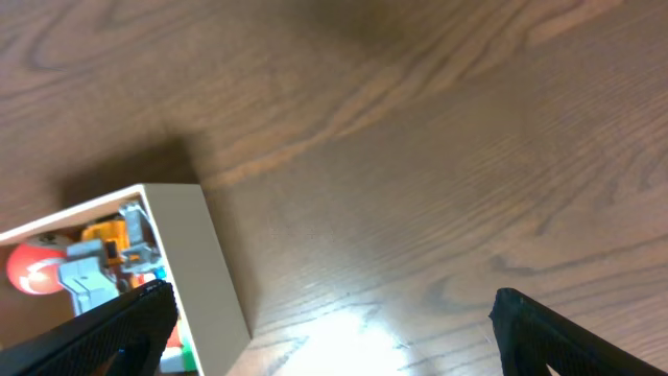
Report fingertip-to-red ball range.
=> Something like 13.8 in.
